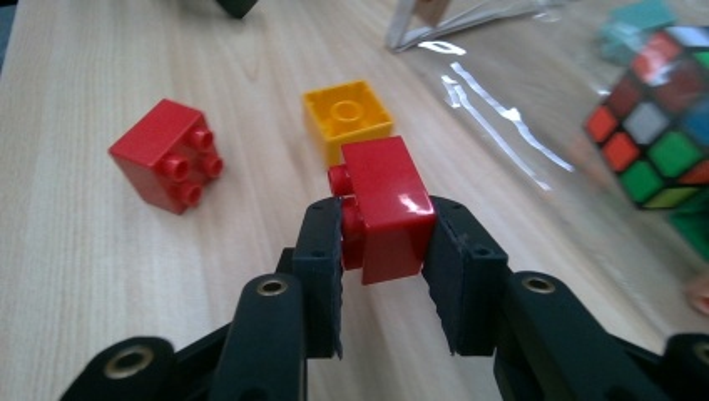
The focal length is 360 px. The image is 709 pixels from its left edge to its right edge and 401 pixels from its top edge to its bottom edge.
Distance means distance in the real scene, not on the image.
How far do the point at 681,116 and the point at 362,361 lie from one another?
0.506 ft

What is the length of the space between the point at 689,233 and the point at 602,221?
35 millimetres

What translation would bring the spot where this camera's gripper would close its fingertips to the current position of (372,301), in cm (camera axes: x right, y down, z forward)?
(-0.2, 3.1, 2.2)

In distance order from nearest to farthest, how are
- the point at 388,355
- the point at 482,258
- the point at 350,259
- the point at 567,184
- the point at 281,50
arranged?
the point at 482,258
the point at 350,259
the point at 388,355
the point at 567,184
the point at 281,50

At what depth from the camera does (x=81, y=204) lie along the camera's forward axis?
151mm

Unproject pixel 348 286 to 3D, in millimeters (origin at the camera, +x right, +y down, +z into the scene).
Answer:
(-2, 32, 137)

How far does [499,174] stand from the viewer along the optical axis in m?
0.173

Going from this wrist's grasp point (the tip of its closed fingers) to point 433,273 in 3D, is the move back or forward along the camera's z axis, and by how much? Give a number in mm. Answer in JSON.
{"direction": "back", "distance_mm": 20}

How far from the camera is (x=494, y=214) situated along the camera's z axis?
0.159 metres

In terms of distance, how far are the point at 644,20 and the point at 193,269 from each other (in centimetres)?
28.2

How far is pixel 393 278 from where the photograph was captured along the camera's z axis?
0.348 feet

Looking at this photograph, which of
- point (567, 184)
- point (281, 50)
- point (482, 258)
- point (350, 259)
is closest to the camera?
point (482, 258)

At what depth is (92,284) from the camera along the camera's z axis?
132mm

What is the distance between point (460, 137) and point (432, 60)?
2.51 inches

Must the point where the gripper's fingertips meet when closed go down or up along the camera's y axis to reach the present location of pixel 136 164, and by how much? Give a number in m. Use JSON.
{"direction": "up", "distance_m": 0.019}

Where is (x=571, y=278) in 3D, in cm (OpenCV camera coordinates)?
(8.7, 3.1, 14.5)

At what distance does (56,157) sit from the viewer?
163mm

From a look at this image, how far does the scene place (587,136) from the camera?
0.191 metres

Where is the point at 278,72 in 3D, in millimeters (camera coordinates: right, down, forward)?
(-43, -73, 207)

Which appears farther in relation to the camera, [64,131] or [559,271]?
[64,131]

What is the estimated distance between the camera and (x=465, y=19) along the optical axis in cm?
24.1

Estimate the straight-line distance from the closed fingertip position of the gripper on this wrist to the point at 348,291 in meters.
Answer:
0.038

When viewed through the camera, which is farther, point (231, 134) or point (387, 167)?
point (231, 134)

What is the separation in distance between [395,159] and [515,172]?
0.099 m

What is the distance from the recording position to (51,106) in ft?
0.594

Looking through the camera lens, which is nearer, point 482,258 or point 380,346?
point 482,258

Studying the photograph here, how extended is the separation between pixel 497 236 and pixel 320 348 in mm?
104
